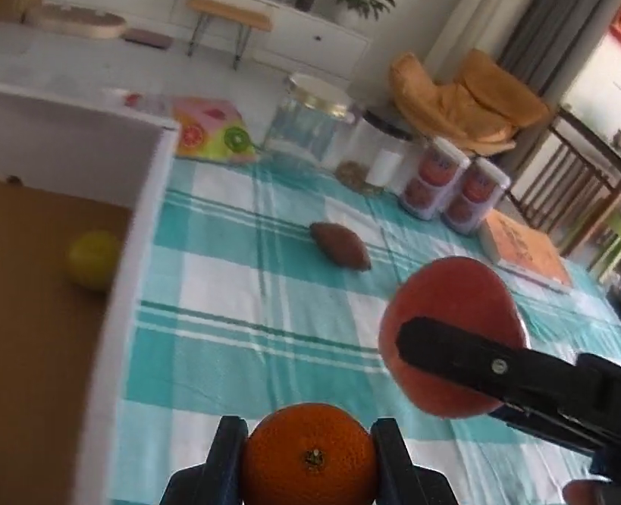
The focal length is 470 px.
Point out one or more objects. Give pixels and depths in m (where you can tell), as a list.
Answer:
- orange tangerine (308, 482): 0.093 m
- glass jar (311, 127)
- fruit-print pack (212, 131): 0.578 m
- checked tablecloth (234, 355): 0.376 m
- orange book (526, 248): 0.778 m
- lemon (93, 261): 0.332 m

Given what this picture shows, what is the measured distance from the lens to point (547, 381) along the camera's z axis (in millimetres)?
120

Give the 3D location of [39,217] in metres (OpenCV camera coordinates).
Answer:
(-0.251, -0.039, 0.385)

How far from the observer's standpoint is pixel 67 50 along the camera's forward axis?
1939 millimetres

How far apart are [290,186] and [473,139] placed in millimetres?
1622

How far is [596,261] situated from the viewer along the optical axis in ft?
7.442

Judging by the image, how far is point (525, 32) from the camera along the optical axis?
8.117ft

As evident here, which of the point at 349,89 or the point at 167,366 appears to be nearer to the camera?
the point at 167,366

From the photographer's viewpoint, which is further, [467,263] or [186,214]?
[186,214]

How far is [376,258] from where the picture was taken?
57.8 centimetres

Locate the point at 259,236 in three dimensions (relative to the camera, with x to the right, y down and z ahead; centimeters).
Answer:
(-5.6, -1.8, 51.5)

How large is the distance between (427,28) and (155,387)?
122.81 inches

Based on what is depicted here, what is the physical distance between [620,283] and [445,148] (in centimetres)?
74.6

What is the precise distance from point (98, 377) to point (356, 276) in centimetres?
36.9

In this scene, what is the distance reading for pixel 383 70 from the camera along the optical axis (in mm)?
2978

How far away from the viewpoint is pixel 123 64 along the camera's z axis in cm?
202.5

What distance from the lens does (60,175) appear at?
410 millimetres

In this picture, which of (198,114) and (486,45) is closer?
(198,114)
